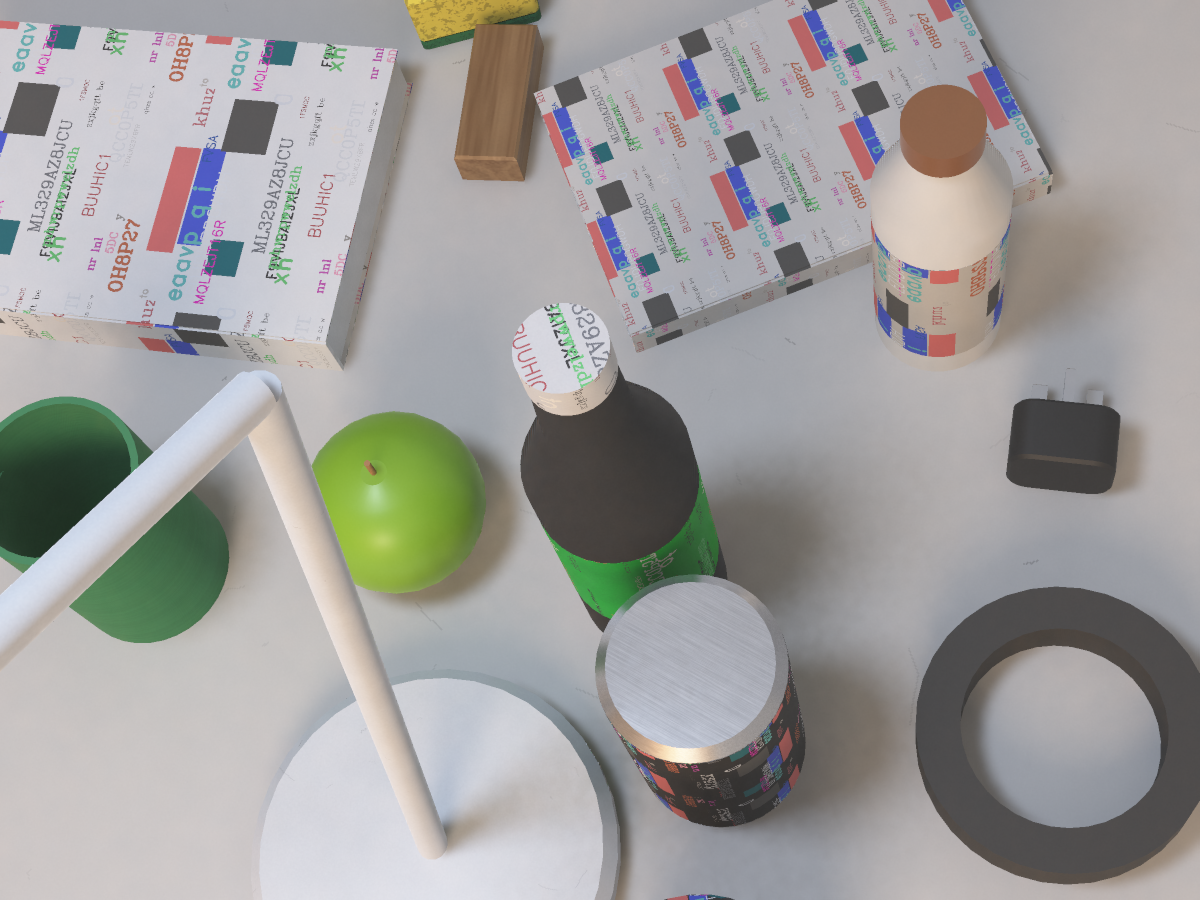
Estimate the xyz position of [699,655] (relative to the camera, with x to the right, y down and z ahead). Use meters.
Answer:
(0.034, 0.069, 0.652)

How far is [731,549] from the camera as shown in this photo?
0.793 meters

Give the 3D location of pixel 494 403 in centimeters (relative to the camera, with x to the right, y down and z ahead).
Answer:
(-4.6, -2.0, 83.4)

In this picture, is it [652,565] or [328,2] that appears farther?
[328,2]

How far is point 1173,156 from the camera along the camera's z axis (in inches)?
32.63

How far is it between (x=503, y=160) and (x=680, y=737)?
1.036 ft

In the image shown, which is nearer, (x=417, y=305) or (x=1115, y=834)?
(x=1115, y=834)

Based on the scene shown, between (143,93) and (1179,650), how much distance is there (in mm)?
514

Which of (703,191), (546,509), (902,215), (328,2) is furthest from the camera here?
(328,2)

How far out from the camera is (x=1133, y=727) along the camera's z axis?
0.743 m

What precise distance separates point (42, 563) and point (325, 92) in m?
0.487

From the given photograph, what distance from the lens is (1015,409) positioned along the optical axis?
0.767m

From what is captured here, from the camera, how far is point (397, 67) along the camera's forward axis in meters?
0.882

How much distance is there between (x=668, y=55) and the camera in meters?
0.864

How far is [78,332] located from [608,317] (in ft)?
0.780

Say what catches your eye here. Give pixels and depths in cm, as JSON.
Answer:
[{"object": "charger", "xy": [1063, 441], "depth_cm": 75.3}]

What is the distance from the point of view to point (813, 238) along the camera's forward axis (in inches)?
32.29

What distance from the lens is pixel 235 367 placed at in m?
0.859
